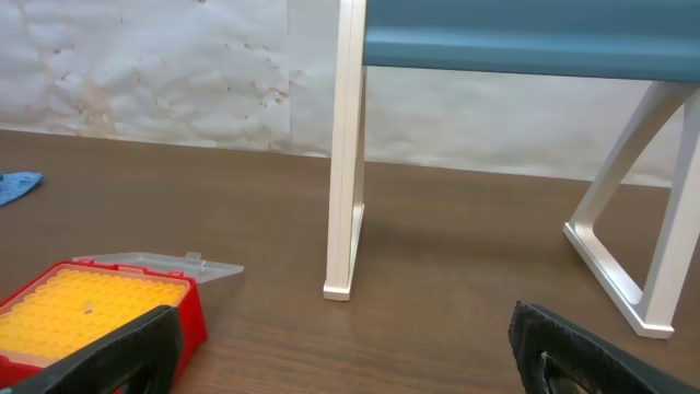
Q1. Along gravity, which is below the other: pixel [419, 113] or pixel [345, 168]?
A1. pixel [419, 113]

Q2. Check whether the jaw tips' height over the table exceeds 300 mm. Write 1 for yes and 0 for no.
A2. 0

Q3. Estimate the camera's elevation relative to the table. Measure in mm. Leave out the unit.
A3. 260

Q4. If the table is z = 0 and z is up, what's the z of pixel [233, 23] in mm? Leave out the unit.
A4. 216

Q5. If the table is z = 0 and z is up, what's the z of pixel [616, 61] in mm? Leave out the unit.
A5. 223

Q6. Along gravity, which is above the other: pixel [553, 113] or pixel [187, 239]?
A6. pixel [553, 113]

